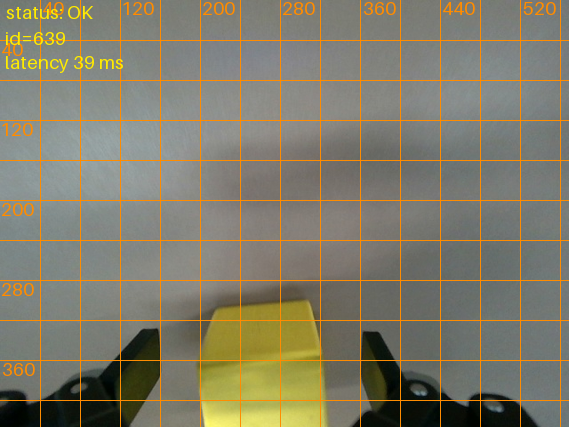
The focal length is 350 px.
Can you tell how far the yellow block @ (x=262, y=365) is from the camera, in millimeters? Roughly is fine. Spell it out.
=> One hundred thirty-one millimetres.
